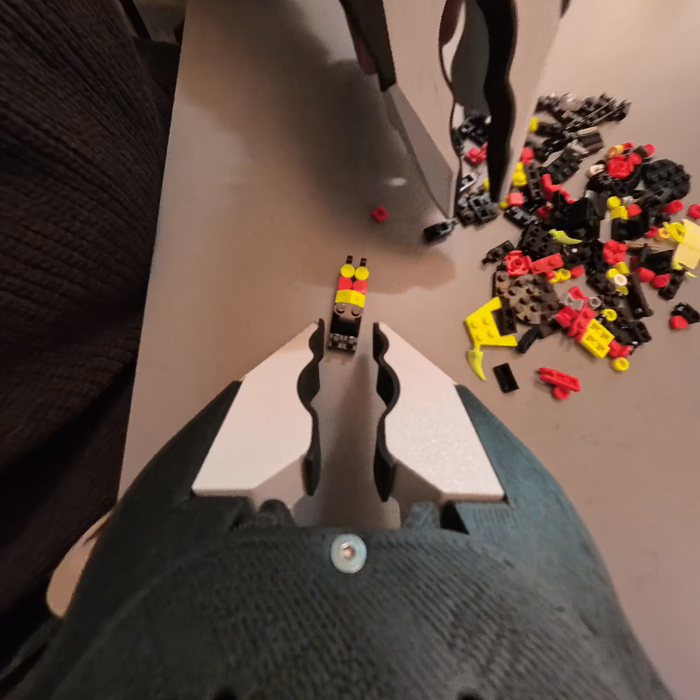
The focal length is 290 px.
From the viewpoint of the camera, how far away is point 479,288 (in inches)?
7.13

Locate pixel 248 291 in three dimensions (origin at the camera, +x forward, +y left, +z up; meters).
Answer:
(0.168, 0.058, 0.034)

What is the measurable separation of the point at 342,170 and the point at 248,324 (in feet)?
0.380

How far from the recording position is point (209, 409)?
0.083 metres

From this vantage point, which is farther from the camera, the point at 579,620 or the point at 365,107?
the point at 365,107

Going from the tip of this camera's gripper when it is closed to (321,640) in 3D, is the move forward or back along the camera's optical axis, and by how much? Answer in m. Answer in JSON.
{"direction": "back", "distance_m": 0.112}

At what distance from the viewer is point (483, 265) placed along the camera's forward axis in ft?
0.604

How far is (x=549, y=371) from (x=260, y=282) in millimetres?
175

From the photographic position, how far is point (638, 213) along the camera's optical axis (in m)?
0.196

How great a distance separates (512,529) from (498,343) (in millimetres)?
133

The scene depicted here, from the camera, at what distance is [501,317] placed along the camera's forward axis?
0.173 meters

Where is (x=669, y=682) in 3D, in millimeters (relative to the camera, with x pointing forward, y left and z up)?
(148, -161, -167)

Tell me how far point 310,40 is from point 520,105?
0.168 m

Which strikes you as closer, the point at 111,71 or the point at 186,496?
the point at 186,496

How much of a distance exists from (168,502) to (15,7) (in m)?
0.172

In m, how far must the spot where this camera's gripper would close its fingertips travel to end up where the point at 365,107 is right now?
0.156

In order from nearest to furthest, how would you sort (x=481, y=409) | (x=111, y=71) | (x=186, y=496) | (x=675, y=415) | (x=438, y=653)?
(x=438, y=653)
(x=186, y=496)
(x=481, y=409)
(x=111, y=71)
(x=675, y=415)

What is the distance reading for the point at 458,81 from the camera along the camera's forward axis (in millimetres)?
158

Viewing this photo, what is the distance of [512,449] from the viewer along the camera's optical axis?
73 mm

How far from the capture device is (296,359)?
104 mm

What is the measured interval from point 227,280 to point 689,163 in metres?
0.331

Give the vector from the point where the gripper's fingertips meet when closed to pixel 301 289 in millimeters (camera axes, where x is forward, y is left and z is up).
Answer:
(19, 28, 21)

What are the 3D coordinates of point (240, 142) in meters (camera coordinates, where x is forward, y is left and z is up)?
(0.185, 0.069, 0.131)

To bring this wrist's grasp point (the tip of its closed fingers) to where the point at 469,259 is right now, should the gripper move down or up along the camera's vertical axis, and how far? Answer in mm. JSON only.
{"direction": "up", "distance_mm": 43}

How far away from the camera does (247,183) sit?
180mm

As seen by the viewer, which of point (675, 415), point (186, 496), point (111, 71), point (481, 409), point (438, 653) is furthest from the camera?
point (675, 415)

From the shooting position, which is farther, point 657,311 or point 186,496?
point 657,311
